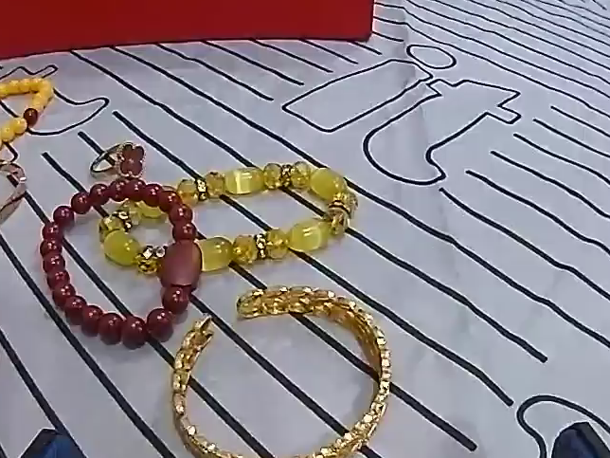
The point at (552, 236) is 0.0 centimeters above the bed.
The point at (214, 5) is 2.2 centimeters above the bed.
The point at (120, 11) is 2.3 centimeters above the bed.
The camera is 13.3 centimeters above the bed.
